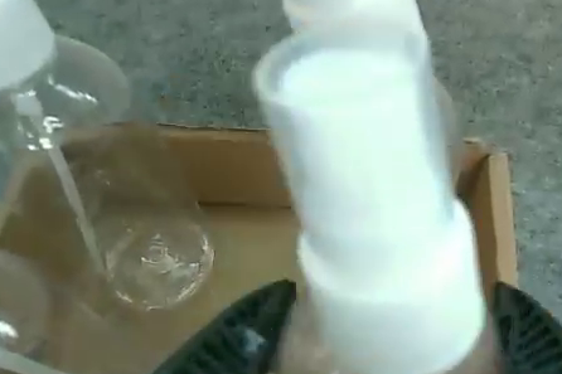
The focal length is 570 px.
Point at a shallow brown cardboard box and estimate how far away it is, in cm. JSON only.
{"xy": [229, 166], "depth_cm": 19.6}
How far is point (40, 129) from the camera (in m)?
0.125
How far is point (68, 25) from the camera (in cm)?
27.0
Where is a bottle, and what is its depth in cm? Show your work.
Position in the image: (42, 95)
Edge pixels: (6, 154), (107, 57)
Apparent size = sqrt((107 - 6)**2 + (154 - 57)**2) = 140 px
Actual size ~ 3.1 cm
Distance = focal length * actual size / apparent size = 570 * 3.1 / 140 = 12.6 cm
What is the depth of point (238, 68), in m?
0.254
